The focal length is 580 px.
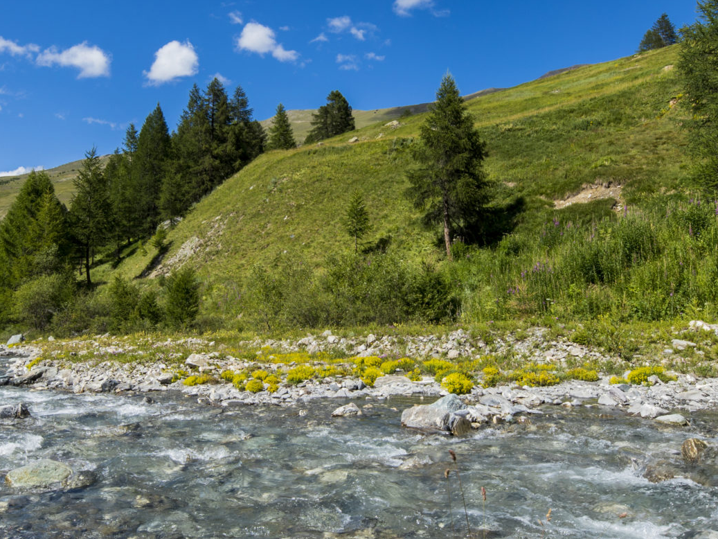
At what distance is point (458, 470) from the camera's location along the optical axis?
8254 millimetres

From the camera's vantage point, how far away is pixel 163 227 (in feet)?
181

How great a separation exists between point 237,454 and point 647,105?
45.4 meters

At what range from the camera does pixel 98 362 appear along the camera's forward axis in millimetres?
19817

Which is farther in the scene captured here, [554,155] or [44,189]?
[44,189]

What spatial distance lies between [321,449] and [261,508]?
2.47 meters

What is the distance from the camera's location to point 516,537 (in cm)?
628

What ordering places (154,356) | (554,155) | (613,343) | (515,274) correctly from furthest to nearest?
(554,155), (515,274), (154,356), (613,343)

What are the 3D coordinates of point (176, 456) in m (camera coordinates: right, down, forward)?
(-3.00, 2.97, 9.33)

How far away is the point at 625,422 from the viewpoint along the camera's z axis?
10.4 m

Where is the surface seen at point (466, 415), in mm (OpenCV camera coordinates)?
(1812, 2518, 10510)

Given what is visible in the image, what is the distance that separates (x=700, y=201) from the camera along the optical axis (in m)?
23.3

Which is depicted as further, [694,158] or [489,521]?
[694,158]

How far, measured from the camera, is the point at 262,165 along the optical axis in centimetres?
5403

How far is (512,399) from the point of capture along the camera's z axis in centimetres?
1187

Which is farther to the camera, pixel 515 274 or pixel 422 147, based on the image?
pixel 422 147

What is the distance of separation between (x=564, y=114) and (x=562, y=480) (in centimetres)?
4719

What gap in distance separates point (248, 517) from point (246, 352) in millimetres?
12054

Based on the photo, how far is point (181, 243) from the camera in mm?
49551

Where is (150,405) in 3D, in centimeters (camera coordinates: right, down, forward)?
(-507, 319, 1371)

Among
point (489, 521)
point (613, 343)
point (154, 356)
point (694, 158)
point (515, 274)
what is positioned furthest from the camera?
point (694, 158)

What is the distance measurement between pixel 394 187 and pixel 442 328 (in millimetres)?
24473

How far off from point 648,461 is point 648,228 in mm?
14050
